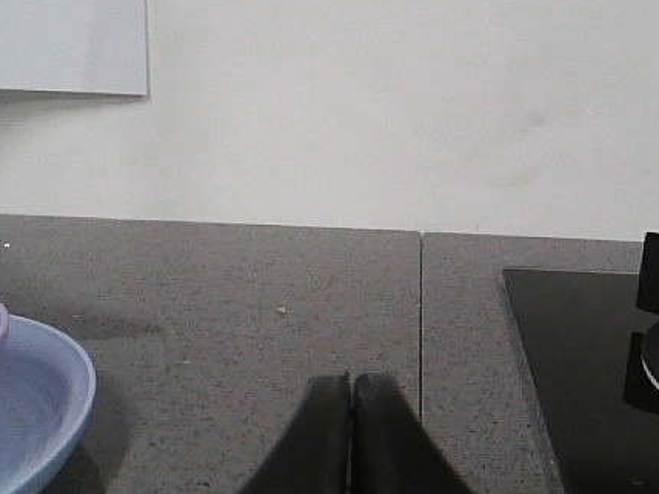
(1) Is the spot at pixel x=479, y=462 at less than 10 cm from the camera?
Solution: no
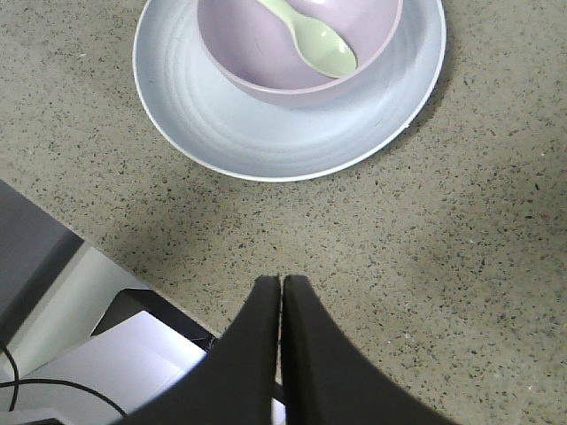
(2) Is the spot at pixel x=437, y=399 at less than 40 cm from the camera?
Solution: yes
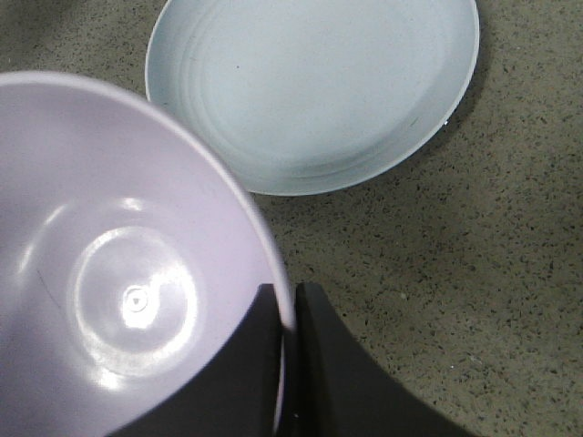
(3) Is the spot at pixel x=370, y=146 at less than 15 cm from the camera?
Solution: no
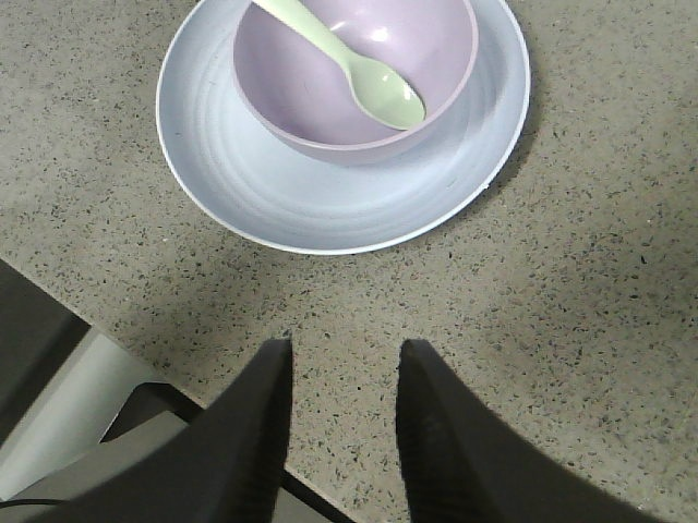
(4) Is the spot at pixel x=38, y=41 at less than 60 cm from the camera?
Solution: yes
